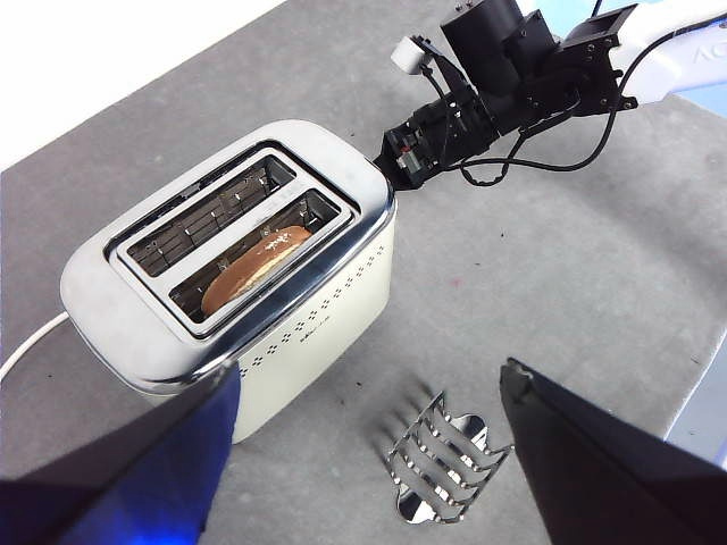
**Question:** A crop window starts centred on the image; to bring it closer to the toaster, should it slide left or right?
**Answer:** left

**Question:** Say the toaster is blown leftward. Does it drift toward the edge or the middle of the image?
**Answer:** the edge

